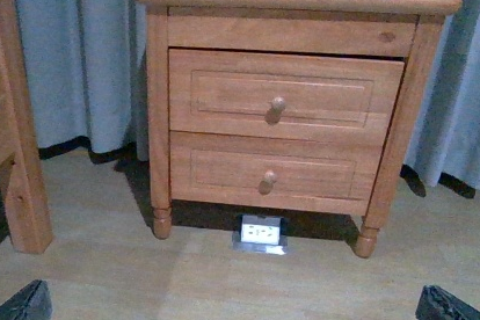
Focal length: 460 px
More than 60 mm wide: is that true of the drawer @ (233, 93)?
Yes.

The drawer @ (233, 93) length? A rough figure will do.
Maybe 373 mm.

Please tell me the depth of the nightstand as seen from the camera. A rough figure will do.
Roughly 769 mm.

